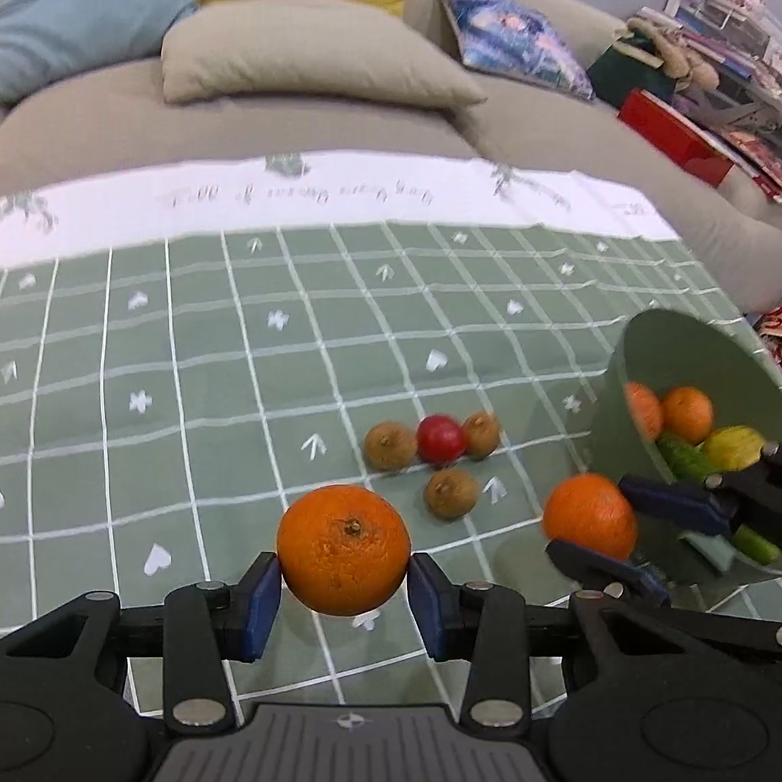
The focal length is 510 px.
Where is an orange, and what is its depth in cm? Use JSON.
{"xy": [342, 550], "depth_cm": 14.0}
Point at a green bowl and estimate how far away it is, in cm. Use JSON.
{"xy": [687, 359], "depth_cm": 31.2}
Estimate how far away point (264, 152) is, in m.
0.486
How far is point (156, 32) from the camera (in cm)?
63.1
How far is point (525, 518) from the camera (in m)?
0.278
